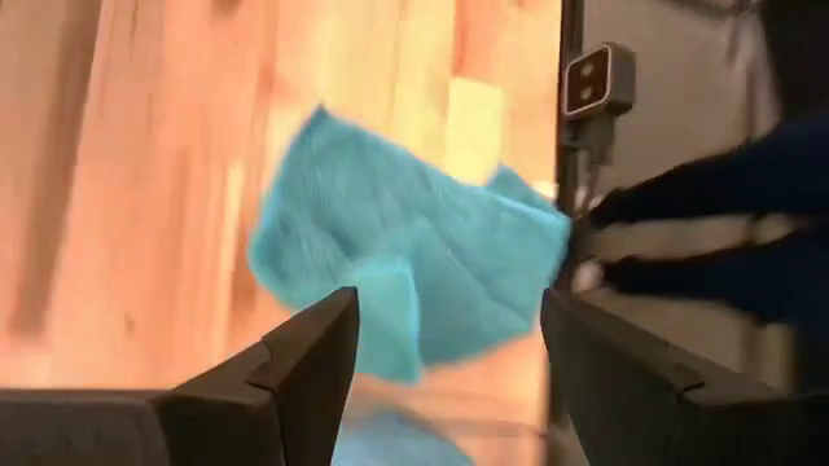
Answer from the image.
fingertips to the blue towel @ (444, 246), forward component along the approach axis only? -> About 6.9 in
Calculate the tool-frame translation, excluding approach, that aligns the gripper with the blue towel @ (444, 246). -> Right: 0.3 in and down: 2.0 in
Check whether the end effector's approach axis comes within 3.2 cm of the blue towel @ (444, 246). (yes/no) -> No
